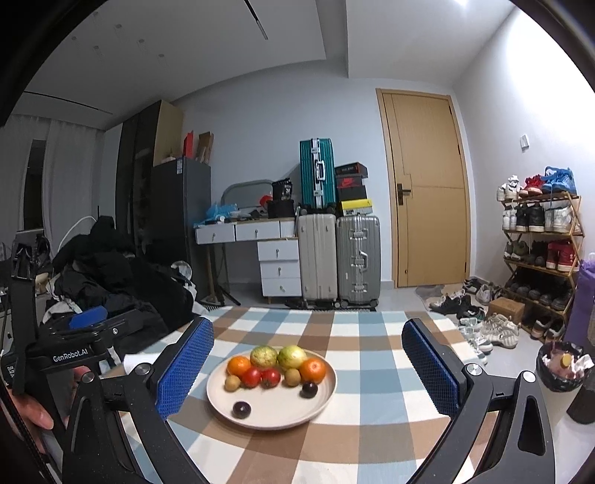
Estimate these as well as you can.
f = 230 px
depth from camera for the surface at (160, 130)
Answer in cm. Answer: approx. 208.7 centimeters
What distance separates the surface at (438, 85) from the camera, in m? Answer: approx. 1.951 meters
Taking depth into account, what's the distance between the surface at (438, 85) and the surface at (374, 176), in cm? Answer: approx. 169.7 centimeters
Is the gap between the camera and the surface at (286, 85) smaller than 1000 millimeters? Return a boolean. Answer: false
